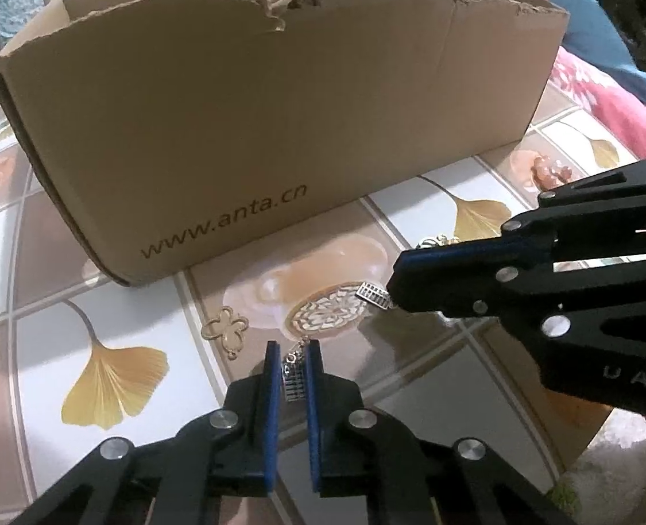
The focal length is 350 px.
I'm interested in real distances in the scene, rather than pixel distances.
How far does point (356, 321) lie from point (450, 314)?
4.1 centimetres

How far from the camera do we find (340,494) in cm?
6.5

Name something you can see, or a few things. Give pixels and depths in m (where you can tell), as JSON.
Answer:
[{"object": "orange bead bracelet", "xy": [552, 170]}, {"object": "small silver charm", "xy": [294, 383], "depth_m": 0.124}, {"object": "round silver filigree pendant", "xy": [328, 314], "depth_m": 0.142}, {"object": "patterned tablecloth", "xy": [129, 302], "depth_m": 0.138}]

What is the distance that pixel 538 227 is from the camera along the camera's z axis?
11.0cm

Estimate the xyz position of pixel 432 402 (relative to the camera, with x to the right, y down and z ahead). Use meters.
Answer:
(0.042, 0.052, 0.122)

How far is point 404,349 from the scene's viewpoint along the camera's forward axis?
0.135 m

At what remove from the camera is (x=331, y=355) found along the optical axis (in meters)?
0.131

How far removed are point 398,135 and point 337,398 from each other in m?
0.123

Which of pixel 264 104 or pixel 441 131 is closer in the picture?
pixel 264 104

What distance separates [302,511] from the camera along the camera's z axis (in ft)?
0.315

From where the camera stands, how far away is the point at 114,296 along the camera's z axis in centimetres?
13.9

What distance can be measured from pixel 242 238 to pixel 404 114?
93 millimetres

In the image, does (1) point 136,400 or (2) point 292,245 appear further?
(2) point 292,245

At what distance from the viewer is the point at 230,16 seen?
0.250 ft

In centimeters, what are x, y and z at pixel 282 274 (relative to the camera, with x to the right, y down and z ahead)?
(-1.8, 0.5, 15.2)

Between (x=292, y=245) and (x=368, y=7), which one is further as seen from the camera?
(x=292, y=245)

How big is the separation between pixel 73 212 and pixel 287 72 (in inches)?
3.37

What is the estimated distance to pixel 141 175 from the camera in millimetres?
101
